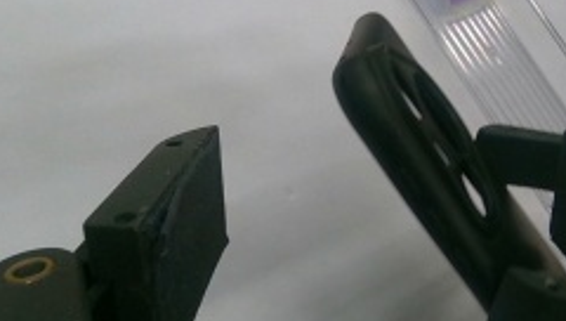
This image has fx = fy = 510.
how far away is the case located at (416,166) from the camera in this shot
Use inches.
4.9
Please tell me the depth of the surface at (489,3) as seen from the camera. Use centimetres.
39.4
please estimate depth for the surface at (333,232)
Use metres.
0.253
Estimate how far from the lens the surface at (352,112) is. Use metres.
0.124
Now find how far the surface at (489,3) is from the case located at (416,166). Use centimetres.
32.6
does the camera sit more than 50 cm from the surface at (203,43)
No.
